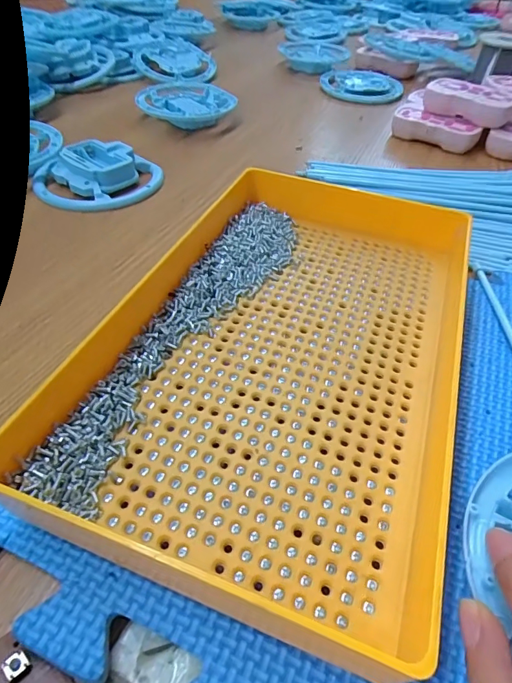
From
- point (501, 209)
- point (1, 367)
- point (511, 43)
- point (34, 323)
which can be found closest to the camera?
point (1, 367)

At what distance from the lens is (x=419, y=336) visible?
0.228m

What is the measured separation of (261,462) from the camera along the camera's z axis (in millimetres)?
173

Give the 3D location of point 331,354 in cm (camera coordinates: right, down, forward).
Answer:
(3.7, 0.7, 21.5)

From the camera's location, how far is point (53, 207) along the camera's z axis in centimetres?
33.9

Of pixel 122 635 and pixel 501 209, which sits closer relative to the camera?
pixel 122 635

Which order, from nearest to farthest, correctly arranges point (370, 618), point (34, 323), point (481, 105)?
point (370, 618)
point (34, 323)
point (481, 105)

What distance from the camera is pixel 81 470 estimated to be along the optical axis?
0.165 m

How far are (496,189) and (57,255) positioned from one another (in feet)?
1.160

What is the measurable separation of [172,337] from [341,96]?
476 millimetres

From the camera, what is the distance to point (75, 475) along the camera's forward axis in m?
0.163

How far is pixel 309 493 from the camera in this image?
165mm

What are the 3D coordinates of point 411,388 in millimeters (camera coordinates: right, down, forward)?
(73, 22, 203)

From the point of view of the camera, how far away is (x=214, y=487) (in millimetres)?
166

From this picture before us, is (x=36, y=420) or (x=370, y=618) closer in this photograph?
(x=370, y=618)

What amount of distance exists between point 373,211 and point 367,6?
0.855 metres

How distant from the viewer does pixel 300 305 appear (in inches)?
9.47

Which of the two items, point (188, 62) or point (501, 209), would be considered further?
point (188, 62)

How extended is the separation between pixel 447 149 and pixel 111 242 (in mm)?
351

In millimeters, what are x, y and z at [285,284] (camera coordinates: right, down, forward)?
(17, -33, 253)

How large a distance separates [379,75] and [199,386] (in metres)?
0.588

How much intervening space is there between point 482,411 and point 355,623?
0.120 m

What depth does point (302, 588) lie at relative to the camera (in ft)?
0.469
